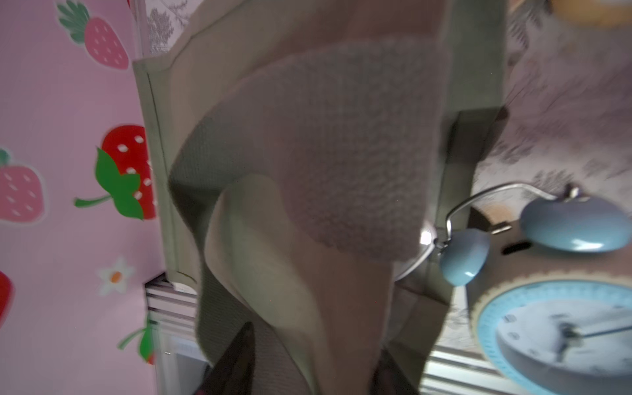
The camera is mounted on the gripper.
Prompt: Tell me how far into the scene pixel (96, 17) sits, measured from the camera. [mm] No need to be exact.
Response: about 355 mm

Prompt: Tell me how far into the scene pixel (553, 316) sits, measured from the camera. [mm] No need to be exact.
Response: about 117 mm

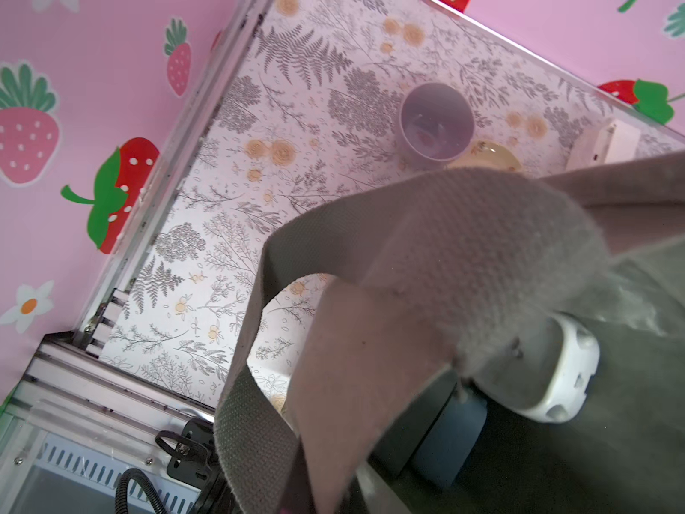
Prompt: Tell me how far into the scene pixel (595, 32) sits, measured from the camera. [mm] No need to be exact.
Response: about 491 mm

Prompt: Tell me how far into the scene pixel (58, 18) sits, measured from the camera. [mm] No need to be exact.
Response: about 270 mm

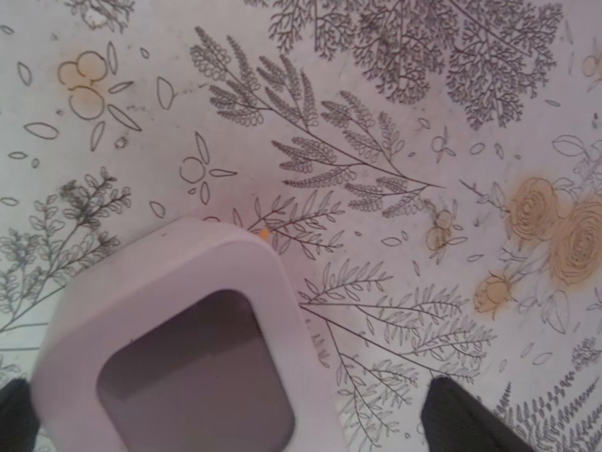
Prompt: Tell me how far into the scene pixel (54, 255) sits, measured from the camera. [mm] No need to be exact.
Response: about 112 mm

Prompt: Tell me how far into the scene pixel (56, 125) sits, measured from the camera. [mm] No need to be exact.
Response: about 102 mm

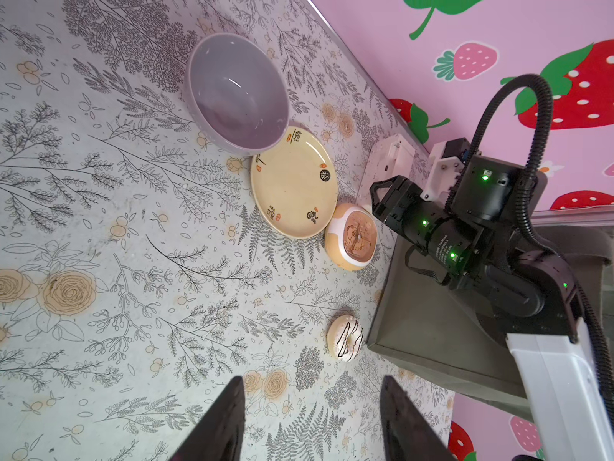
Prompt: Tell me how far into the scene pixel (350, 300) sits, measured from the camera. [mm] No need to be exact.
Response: about 454 mm

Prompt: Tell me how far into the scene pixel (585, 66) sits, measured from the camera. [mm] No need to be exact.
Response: about 388 mm

